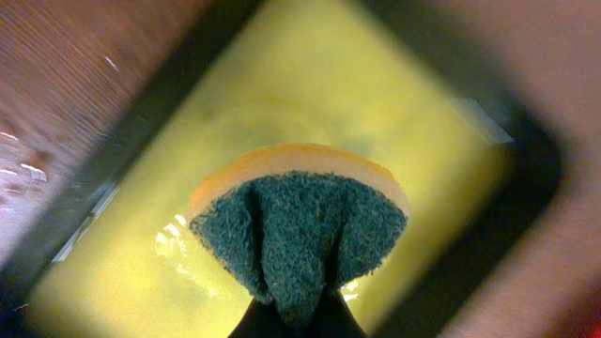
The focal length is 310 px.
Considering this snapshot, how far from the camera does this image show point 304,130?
0.564 ft

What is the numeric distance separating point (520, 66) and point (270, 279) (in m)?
0.201

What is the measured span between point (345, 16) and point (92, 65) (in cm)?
14.0

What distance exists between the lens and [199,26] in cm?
16.3

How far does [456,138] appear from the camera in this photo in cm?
17.9

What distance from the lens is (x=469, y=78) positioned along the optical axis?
16.4 centimetres

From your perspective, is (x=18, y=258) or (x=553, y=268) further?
(x=553, y=268)

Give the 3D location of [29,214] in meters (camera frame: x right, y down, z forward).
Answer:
(-0.151, 0.025, 0.168)

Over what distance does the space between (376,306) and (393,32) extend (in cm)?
16.2

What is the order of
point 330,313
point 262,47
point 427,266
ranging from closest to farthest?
point 330,313
point 262,47
point 427,266

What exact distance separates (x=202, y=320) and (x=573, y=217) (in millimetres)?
245

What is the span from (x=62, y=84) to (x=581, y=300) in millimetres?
349

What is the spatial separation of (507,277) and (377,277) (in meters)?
0.091

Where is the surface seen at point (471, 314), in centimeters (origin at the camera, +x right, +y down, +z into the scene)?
(11.2, 9.5, 19.9)

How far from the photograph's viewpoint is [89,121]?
0.166m

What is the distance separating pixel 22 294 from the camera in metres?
0.169

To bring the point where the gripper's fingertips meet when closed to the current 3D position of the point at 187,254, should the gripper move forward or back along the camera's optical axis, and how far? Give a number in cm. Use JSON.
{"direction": "forward", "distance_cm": 7.9}

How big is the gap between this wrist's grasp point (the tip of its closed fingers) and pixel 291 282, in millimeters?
25

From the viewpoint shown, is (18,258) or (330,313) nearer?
(330,313)

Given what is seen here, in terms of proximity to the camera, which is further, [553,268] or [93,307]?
[553,268]

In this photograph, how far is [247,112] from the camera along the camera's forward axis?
16.8 centimetres

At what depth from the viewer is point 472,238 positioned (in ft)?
0.613

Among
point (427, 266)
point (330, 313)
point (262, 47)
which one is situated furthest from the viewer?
point (427, 266)

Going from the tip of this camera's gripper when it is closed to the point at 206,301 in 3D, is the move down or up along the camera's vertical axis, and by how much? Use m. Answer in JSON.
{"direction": "down", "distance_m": 0.044}

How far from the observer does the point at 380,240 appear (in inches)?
3.26

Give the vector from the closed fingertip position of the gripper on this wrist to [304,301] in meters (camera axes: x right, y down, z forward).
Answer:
(0.002, -0.004, -0.026)

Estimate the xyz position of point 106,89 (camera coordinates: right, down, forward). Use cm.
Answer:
(-10.7, -4.4, 16.5)
